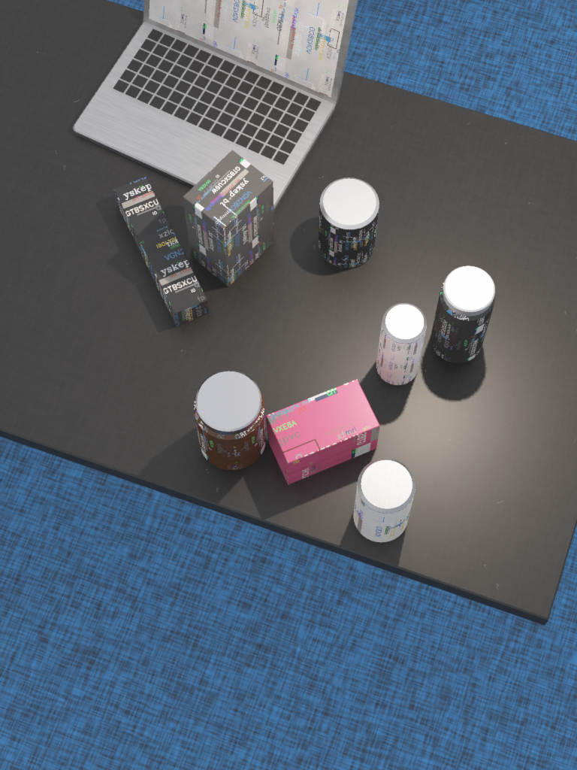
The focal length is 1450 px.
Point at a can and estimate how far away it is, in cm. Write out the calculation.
Position in the image: (348, 222)
Opposite edges: (319, 221), (376, 223)
Size in pixels = √((376 - 319)² + (223 - 221)²) = 57 px
True size ≈ 7.1 cm
Depth = focal length · true size / size in pixels = 1450 · 7.1 / 57 = 180.6 cm
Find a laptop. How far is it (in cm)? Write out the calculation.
Position in the image: (224, 86)
Opposite edges: (136, 31), (329, 118)
Size in pixels = √((329 - 136)² + (118 - 31)²) = 212 px
True size ≈ 30.2 cm
Depth = focal length · true size / size in pixels = 1450 · 30.2 / 212 = 206.6 cm
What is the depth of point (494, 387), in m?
1.819
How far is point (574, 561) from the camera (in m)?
2.606
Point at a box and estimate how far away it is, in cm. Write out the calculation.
Position in the image: (161, 251)
Opposite edges: (127, 184), (194, 318)
Size in pixels = √((194 - 127)² + (318 - 184)²) = 150 px
True size ≈ 20.3 cm
Depth = focal length · true size / size in pixels = 1450 · 20.3 / 150 = 196.2 cm
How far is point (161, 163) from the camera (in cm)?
193.3
